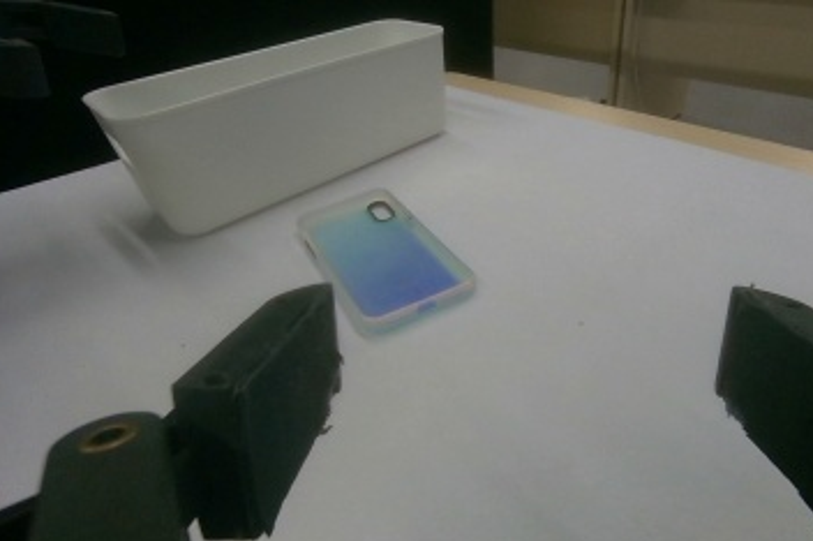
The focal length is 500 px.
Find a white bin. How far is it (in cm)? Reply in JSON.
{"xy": [236, 130], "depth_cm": 34.8}
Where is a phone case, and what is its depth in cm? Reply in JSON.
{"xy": [396, 273], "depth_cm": 32.0}
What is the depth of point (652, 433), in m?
0.22
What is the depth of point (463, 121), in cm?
52.0
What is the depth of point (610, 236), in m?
0.34
